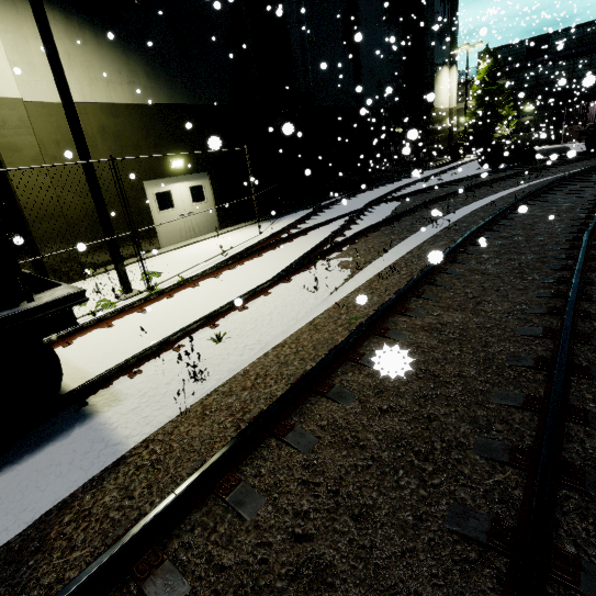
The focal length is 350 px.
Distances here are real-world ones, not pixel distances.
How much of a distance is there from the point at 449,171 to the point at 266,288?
2266 cm

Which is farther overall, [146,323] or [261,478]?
[146,323]

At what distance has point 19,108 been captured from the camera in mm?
8728

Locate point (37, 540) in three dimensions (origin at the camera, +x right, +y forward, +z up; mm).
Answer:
(-2040, 2707, -1897)

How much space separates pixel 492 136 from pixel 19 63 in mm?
37834

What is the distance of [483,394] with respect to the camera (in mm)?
3568

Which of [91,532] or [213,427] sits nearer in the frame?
[91,532]

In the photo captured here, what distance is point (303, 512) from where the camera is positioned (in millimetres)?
2634

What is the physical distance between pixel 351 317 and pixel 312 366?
141 centimetres

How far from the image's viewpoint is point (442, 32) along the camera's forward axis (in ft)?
108

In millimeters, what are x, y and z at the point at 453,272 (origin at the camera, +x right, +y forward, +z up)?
(2875, 6649, 474)

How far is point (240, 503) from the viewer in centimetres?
272

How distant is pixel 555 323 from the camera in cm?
461

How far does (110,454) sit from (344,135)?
22.4 metres

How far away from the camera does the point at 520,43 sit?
3661 centimetres

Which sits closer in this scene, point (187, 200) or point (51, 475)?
point (51, 475)

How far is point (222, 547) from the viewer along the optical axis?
2.45m

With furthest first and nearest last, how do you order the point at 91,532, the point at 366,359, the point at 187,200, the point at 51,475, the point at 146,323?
the point at 187,200 → the point at 146,323 → the point at 366,359 → the point at 51,475 → the point at 91,532

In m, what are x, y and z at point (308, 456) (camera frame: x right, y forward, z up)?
(0.09, 3.10, -1.37)

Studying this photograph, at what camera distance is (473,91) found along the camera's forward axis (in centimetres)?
3447

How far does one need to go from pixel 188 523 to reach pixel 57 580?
874 mm

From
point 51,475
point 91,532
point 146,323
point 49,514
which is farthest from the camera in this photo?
point 146,323

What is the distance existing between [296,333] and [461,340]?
2.27 m
